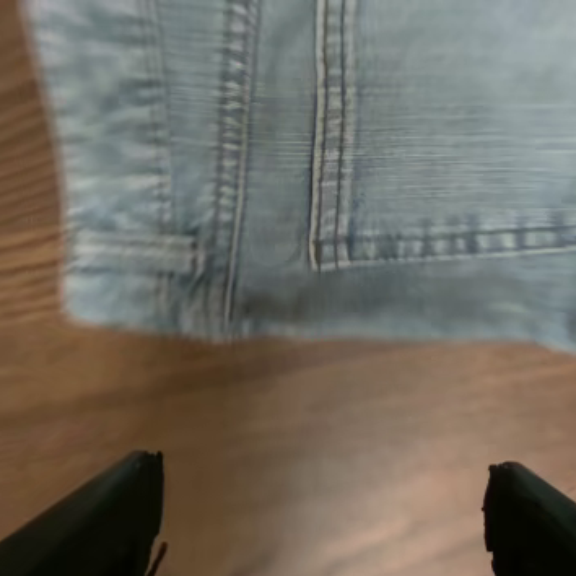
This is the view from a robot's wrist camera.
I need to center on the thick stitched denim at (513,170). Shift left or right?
The thick stitched denim at (513,170)? right.
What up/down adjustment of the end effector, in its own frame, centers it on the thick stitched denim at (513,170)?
Shift 27 millimeters up.
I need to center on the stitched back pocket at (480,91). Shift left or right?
The stitched back pocket at (480,91)? right.
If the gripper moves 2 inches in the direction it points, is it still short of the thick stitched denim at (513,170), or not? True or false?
True
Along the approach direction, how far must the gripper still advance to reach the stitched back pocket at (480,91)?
137 millimeters in the pointing direction.
